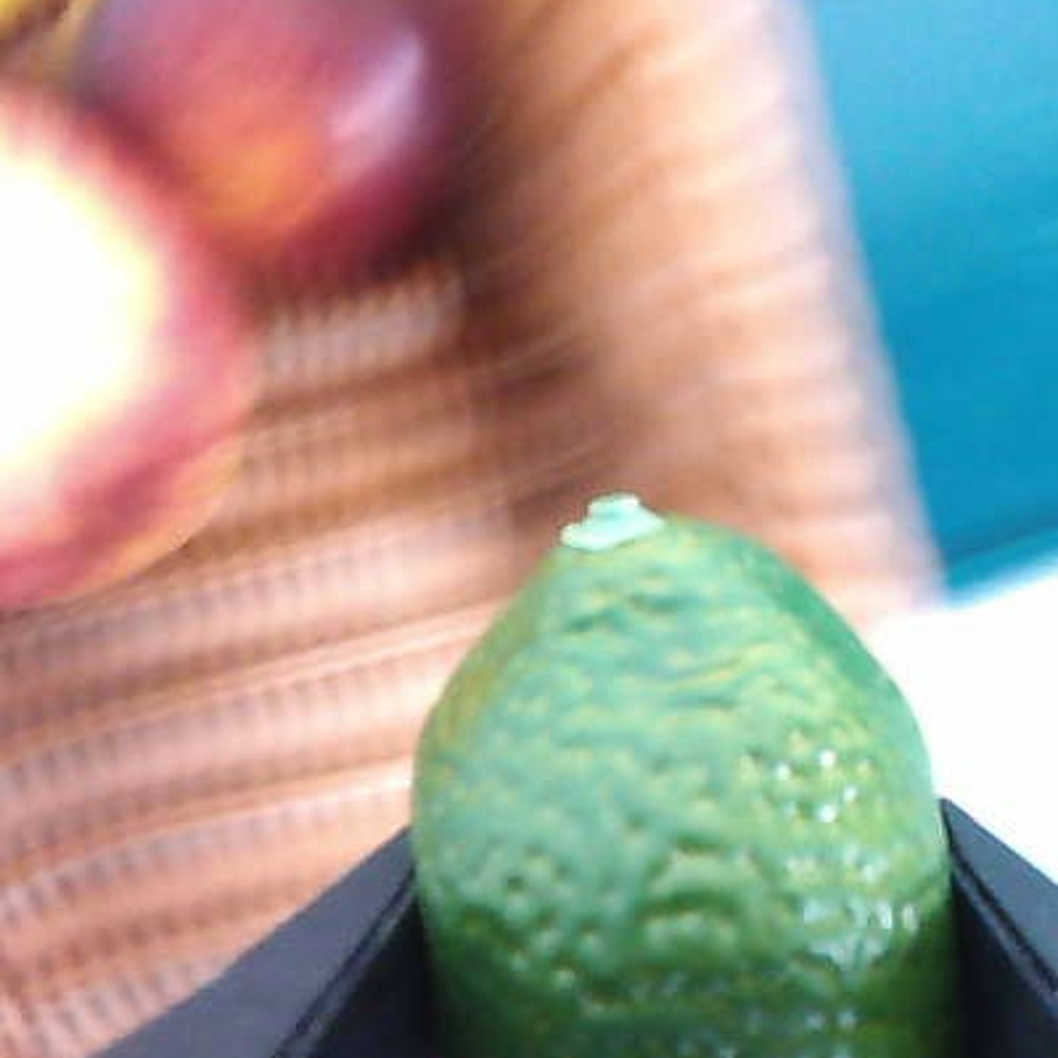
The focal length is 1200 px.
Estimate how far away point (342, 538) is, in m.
0.244
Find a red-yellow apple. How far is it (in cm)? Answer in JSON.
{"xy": [46, 374], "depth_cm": 17.7}
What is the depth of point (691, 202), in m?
0.199
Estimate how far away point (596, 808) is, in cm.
8.8
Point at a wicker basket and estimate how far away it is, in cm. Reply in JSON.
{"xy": [91, 792], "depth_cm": 23.0}
